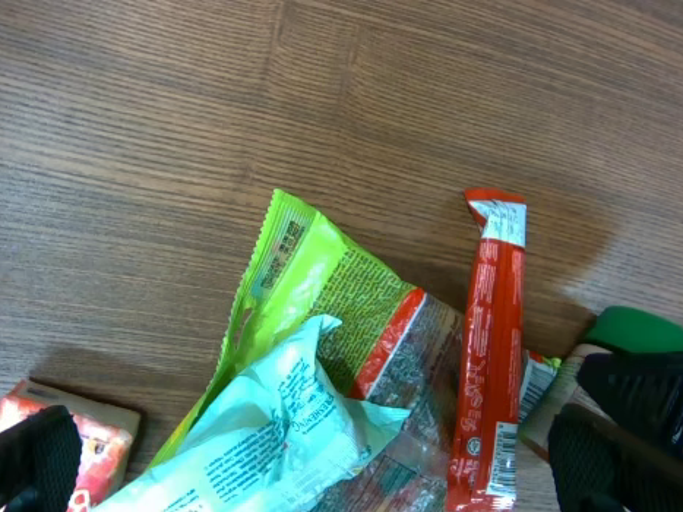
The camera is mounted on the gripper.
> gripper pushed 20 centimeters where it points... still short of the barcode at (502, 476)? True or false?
false
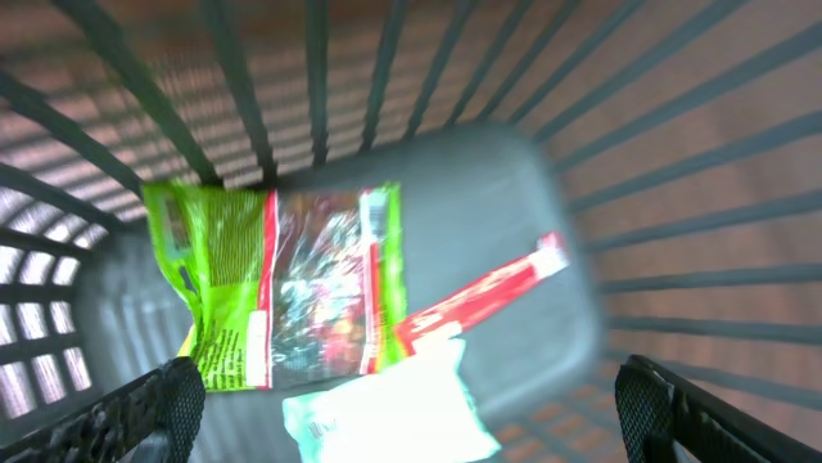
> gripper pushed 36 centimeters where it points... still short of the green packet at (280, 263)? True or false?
false
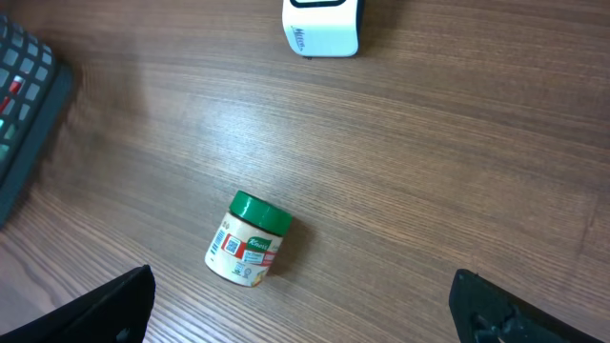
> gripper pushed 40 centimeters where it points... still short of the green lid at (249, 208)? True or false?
false
